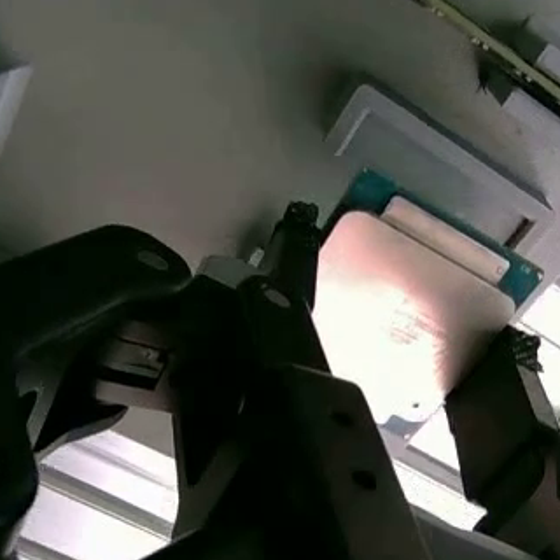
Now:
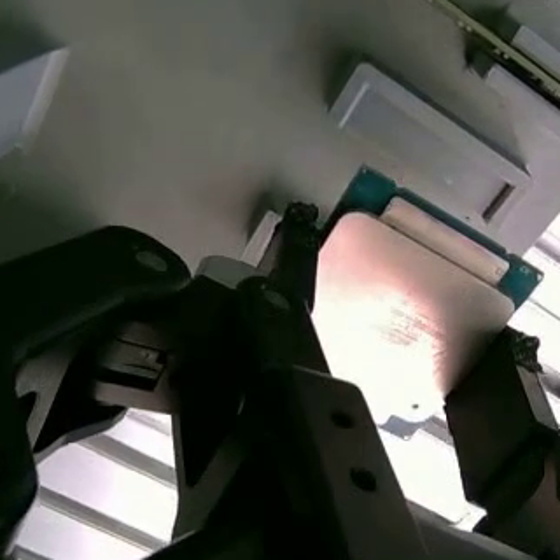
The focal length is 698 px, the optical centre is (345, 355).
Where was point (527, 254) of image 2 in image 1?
[545, 291]
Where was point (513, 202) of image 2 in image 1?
[533, 238]
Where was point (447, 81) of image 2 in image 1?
[456, 104]
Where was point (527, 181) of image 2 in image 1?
[548, 215]
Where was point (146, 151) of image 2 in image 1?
[120, 181]
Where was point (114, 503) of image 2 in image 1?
[95, 551]
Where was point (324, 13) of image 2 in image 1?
[319, 27]
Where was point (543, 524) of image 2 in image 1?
on the gripper
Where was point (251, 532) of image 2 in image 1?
on the gripper
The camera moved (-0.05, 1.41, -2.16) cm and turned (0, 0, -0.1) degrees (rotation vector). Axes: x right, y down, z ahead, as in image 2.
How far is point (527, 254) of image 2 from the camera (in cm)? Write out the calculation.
Same point in image 1: (545, 291)
Lens distortion: small
Without the rotation = (545, 291) rotated by (0, 0, 0.1) degrees = (545, 291)
Shift in y = 291 - 254 = 37 px
Pixels from centre = 291 - 355 = -64 px
Depth = (focal length * move down - pixels from centre * move ahead) / shift = (698 * 1.41 - (-64) * (-2.16)) / 37 = (984.18 - 138.24) / 37 = 845.94 / 37 = 22.9 cm
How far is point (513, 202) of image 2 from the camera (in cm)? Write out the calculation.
Same point in image 1: (533, 238)
Lens distortion: small
Without the rotation = (533, 238) rotated by (0, 0, 0.1) degrees = (533, 238)
Shift in y = 238 - 202 = 36 px
Pixels from centre = 238 - 355 = -117 px
Depth = (focal length * move down - pixels from centre * move ahead) / shift = (698 * 1.41 - (-117) * (-2.16)) / 36 = (984.18 - 252.72) / 36 = 731.46 / 36 = 20.3 cm
